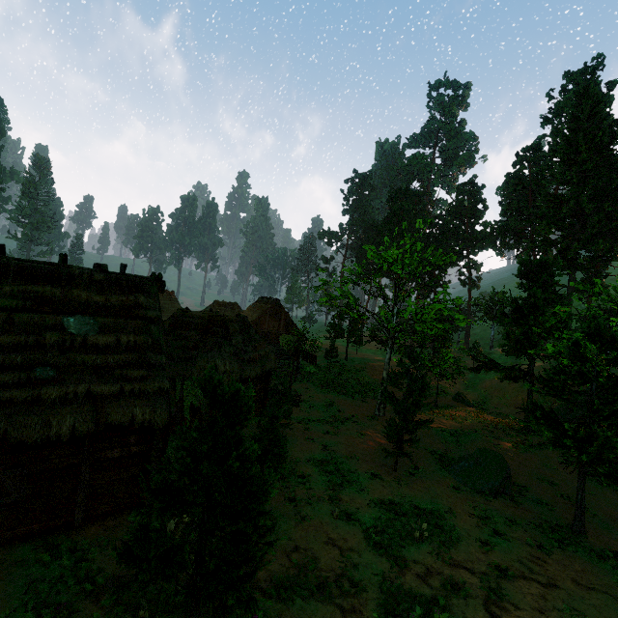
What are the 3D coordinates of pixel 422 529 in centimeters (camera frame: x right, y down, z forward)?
(421, 819, 1148)

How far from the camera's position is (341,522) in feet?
38.0

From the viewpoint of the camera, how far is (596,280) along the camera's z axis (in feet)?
54.7

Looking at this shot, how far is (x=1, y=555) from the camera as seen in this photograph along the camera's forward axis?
321 inches

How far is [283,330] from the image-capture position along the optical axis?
41.9 metres

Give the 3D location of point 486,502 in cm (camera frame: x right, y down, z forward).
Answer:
(811, 886, 1414)

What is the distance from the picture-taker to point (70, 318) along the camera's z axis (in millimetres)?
10391

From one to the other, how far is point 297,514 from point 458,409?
20.8m

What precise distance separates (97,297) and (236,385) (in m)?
8.12

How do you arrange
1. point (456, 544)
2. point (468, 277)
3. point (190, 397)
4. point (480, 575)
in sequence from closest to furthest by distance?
1. point (480, 575)
2. point (456, 544)
3. point (190, 397)
4. point (468, 277)

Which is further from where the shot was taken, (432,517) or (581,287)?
(581,287)

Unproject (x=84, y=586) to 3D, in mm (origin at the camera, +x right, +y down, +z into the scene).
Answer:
(-5566, 6882, 7660)

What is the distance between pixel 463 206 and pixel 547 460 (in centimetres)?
4852

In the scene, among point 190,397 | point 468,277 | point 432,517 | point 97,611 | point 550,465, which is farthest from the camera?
point 468,277

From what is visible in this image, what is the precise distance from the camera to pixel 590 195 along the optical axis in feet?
126

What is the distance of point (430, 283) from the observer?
25.6m

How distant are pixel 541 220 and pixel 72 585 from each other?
162ft

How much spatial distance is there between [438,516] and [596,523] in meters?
7.14

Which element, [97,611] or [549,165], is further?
[549,165]

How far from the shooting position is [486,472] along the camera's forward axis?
15664 millimetres

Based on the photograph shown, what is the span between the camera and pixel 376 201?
77.9 m

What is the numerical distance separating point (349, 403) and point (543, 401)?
60.8 feet

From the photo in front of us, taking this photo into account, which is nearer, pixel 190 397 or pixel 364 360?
pixel 190 397
